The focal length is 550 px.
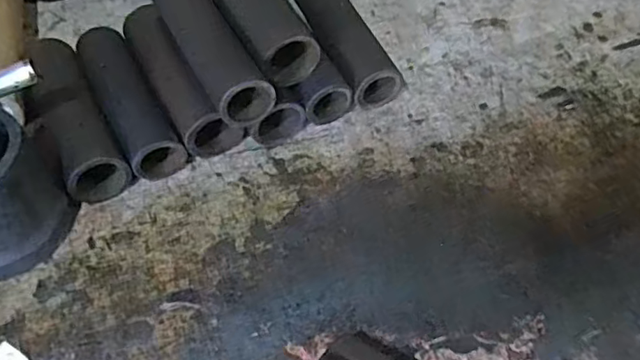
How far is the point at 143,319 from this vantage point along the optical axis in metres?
0.440

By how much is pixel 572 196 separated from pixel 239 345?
0.317m

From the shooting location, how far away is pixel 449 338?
1.389 ft

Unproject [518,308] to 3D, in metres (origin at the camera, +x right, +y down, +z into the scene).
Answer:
(0.159, 0.102, 0.433)

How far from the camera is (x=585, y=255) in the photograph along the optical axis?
0.456 m

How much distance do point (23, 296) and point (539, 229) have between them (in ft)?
1.415

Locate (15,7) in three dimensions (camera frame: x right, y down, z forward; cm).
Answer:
(-32.8, -18.7, 60.2)

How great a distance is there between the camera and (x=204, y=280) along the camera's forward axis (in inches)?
17.99

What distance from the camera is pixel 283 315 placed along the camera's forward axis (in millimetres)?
439

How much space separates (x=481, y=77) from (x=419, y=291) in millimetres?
254

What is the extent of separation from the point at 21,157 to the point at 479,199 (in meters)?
0.377

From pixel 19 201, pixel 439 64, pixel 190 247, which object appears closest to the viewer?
pixel 19 201

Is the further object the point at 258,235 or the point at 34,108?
the point at 34,108

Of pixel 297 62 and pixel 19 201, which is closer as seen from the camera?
pixel 19 201

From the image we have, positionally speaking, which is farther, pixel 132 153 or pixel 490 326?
pixel 132 153

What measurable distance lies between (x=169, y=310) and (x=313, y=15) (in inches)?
13.03

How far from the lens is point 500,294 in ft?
1.444

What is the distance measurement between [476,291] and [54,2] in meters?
0.579

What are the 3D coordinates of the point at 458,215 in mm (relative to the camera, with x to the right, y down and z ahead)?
(124, 32, 483)

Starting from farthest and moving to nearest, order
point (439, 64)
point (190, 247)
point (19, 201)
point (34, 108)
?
point (439, 64) > point (34, 108) > point (190, 247) > point (19, 201)

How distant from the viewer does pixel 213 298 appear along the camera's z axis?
0.447 metres

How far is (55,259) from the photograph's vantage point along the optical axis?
18.45 inches

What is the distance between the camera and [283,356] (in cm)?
42.0
